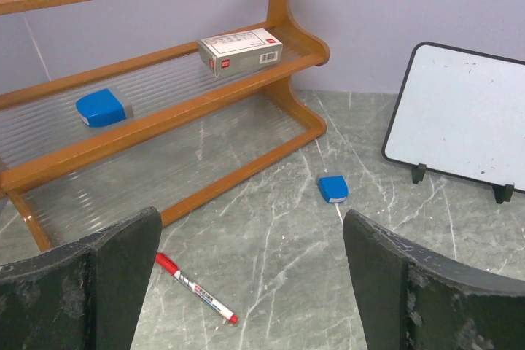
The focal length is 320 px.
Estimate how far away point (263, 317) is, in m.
0.396
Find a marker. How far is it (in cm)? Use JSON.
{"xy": [222, 310], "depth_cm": 38.9}
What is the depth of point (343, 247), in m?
0.474
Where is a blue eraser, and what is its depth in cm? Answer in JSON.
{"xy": [104, 109], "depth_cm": 35.6}
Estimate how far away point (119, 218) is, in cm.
45.9
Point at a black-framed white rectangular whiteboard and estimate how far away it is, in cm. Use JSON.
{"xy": [482, 123], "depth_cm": 54.1}
